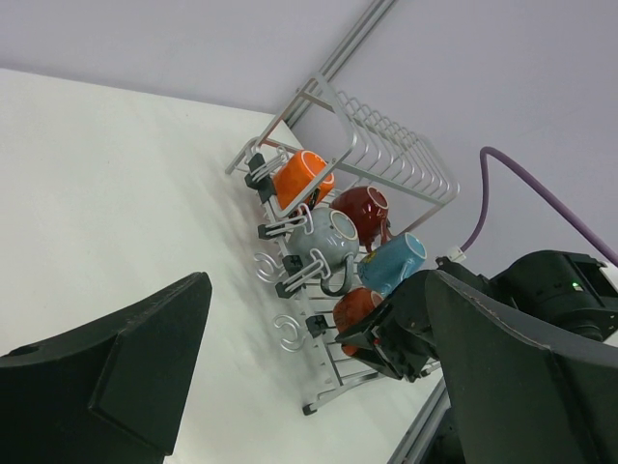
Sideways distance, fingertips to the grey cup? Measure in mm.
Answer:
24 right
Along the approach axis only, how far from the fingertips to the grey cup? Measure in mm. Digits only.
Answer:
249
